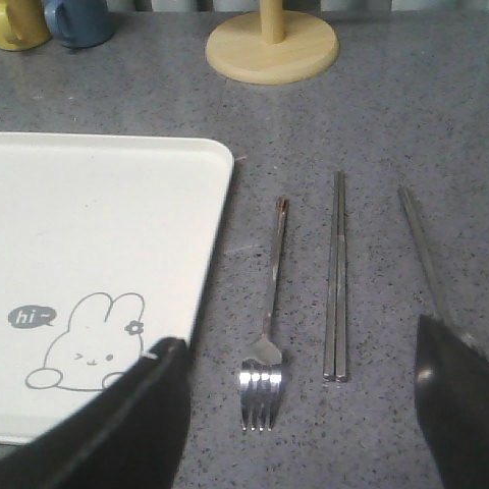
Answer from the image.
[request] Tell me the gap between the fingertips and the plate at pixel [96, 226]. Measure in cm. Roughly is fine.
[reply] ~31 centimeters
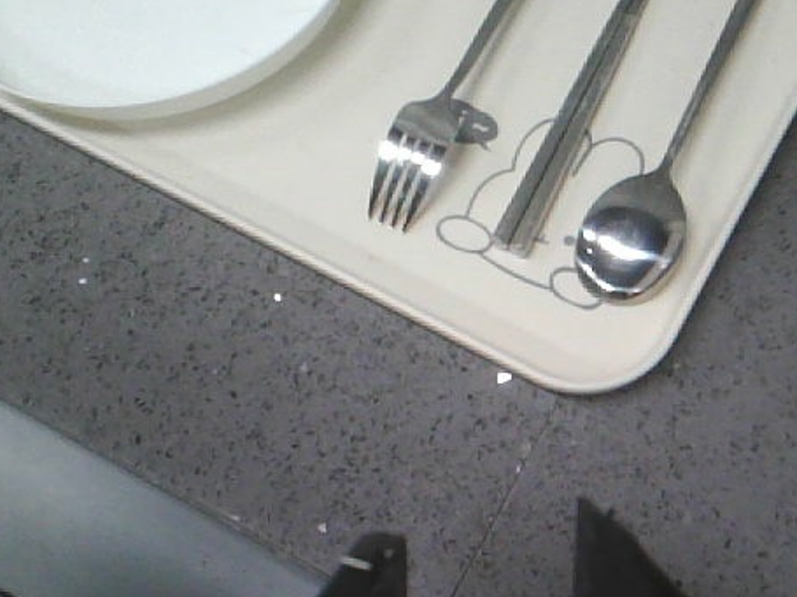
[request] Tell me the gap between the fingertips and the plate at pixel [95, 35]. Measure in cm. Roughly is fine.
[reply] ~33 centimeters
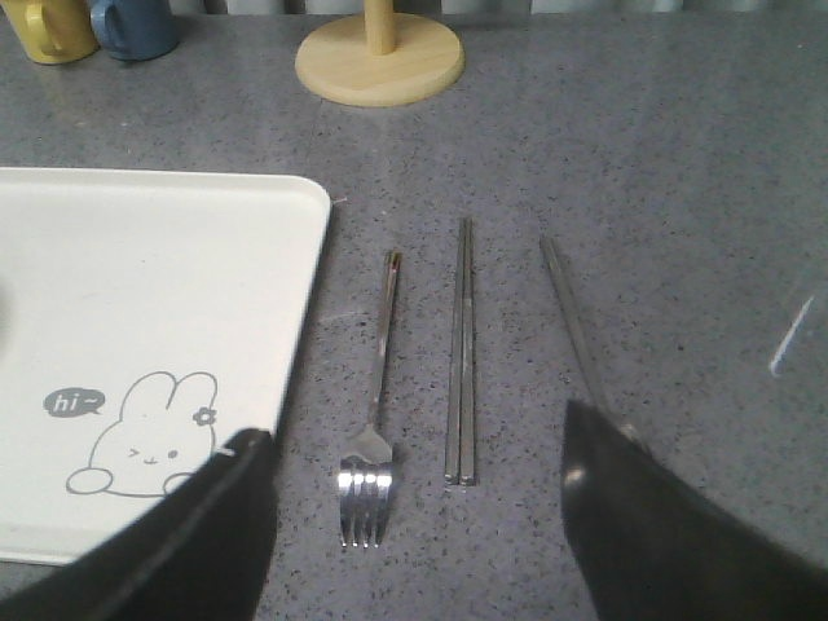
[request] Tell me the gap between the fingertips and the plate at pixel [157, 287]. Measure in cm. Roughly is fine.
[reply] ~31 centimeters
